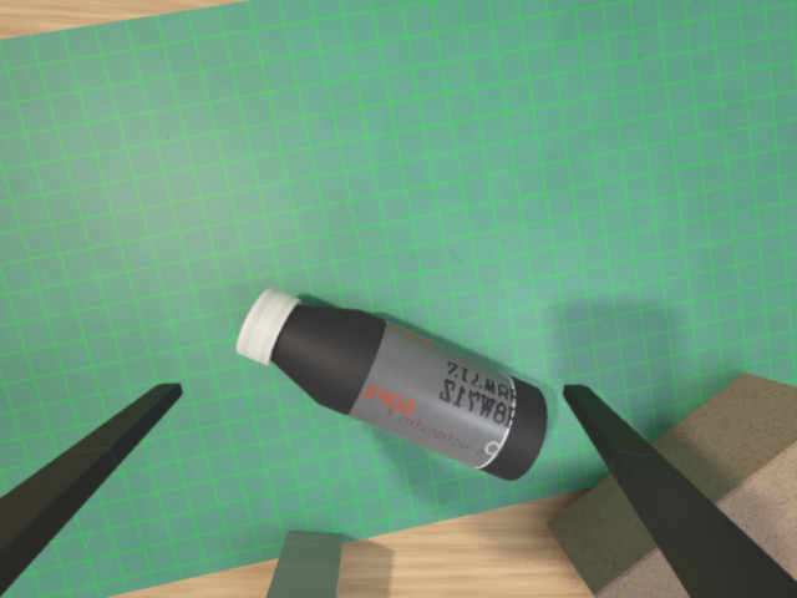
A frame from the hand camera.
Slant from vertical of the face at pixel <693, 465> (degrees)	0
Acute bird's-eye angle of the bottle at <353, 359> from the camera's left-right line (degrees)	24
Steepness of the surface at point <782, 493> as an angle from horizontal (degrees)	0
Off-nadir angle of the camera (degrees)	6
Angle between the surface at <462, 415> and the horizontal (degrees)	8
